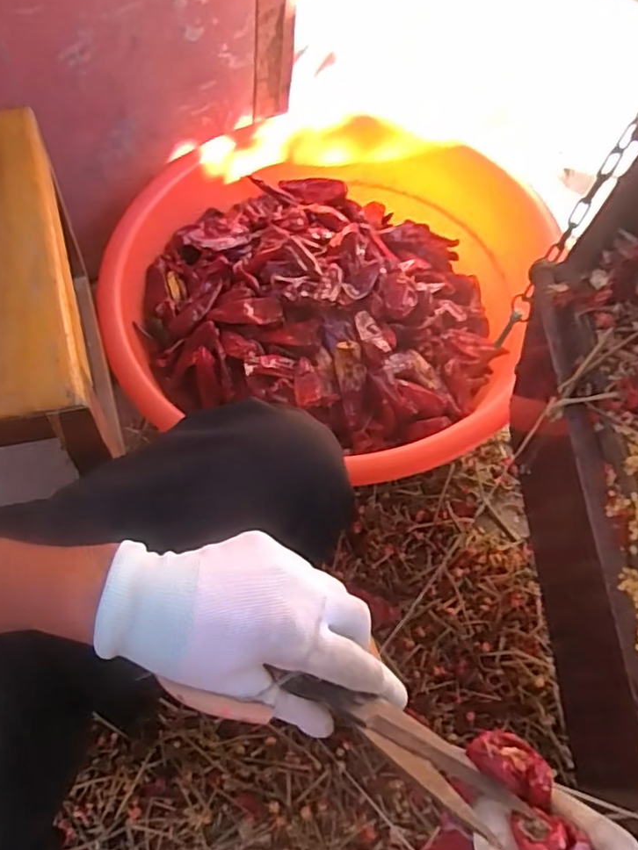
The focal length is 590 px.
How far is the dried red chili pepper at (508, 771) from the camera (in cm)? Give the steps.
Edge pixels: (467, 745), (551, 804)
Actual span ~ 4.4 cm
Apparent span = sqrt((551 - 467)**2 + (804 - 745)**2) = 103 px
Distance = focal length * actual span / apparent span = 590 * 4.4 / 103 = 25.2 cm
